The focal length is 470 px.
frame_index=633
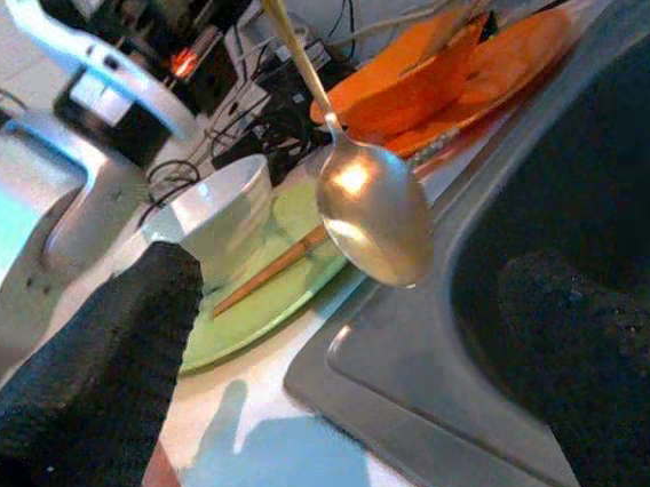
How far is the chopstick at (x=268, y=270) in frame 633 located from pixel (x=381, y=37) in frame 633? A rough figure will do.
0.46 m
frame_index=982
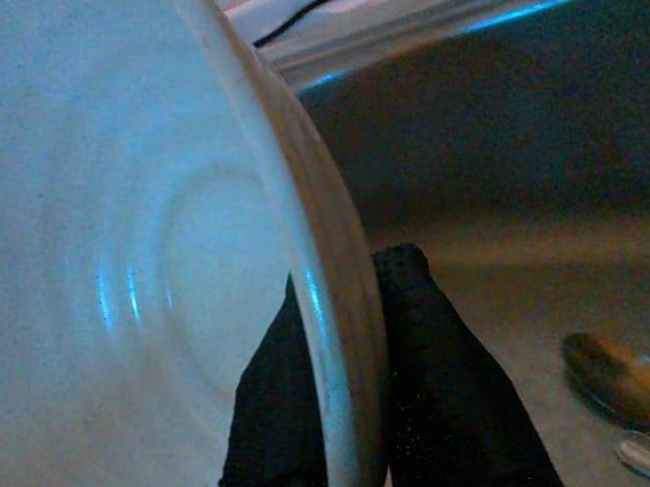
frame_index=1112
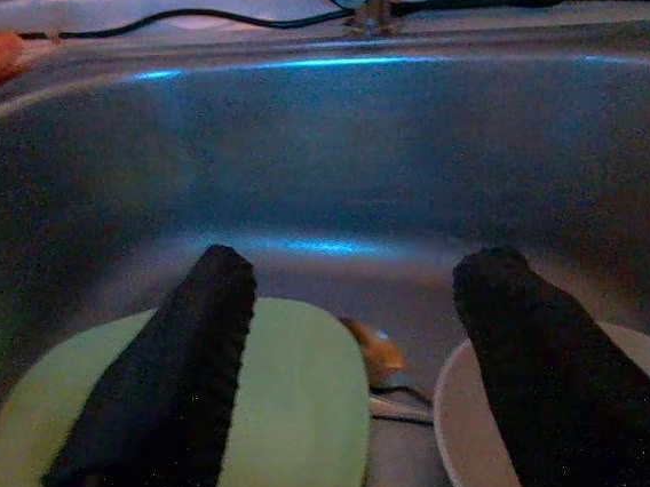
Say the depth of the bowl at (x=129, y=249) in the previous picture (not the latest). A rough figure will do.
0.15 m
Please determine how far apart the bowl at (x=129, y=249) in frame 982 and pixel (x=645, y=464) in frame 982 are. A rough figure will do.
0.27 m
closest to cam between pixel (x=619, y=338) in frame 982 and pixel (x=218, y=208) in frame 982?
pixel (x=218, y=208) in frame 982
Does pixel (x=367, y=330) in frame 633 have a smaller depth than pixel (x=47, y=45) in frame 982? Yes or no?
no
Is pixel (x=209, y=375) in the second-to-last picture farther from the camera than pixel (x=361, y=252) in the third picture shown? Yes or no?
no
